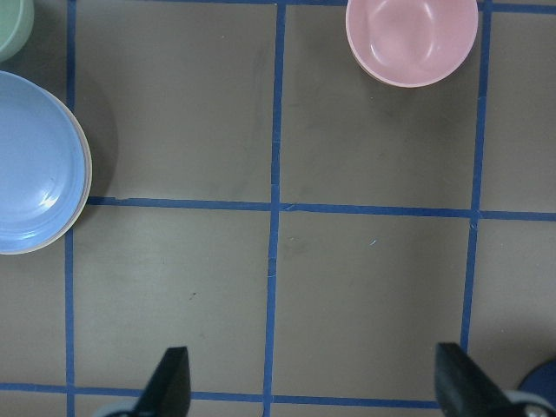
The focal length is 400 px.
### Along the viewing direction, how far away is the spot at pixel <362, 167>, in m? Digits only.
0.478

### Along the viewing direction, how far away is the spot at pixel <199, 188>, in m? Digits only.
0.481

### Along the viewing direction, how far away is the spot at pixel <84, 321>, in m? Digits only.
0.493

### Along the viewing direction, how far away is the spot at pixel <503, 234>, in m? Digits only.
0.484

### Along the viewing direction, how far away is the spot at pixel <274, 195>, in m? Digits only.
0.481

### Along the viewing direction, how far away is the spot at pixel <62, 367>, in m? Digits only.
0.498

